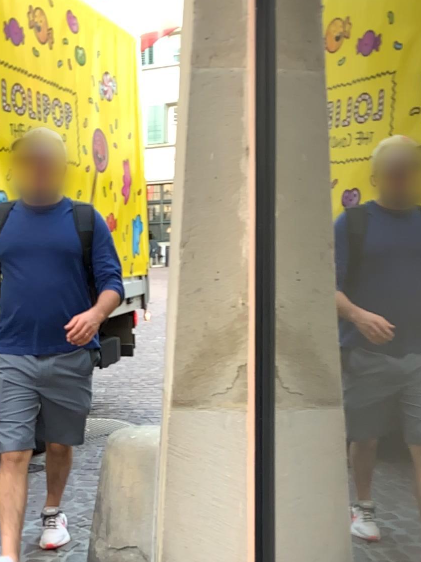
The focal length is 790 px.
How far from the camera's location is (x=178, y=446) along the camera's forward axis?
2104 millimetres

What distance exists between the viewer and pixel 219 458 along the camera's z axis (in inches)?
83.1

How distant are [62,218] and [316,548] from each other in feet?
4.88

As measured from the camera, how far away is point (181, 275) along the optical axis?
2193mm

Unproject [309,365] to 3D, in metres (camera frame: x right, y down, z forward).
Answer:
(0.26, 0.22, 2.11)

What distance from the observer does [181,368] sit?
2.14 meters

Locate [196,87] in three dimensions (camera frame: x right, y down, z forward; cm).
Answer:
(-4, -51, 216)

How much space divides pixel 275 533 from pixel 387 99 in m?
1.18

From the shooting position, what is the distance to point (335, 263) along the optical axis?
6.82 feet

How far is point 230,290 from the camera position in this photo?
6.92 ft

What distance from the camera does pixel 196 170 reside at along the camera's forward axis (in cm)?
216

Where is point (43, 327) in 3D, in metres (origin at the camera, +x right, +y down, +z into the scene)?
(-0.61, 0.17, 2.88)

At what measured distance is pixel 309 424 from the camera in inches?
83.2

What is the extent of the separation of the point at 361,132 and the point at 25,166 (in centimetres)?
140

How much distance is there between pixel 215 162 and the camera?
214 cm
